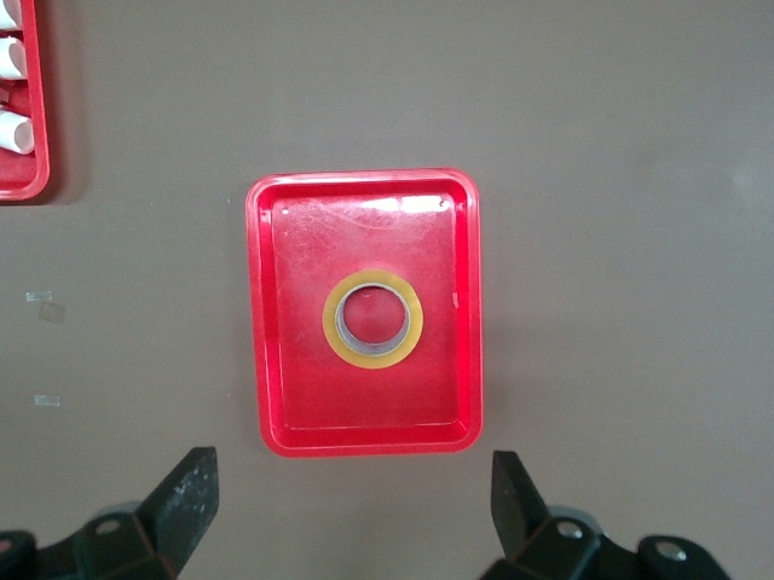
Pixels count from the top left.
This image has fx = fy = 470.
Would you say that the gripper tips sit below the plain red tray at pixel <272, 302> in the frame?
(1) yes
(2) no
(1)
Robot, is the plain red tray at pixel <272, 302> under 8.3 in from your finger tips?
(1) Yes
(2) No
(2)
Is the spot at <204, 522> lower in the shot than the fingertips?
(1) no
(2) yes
(2)
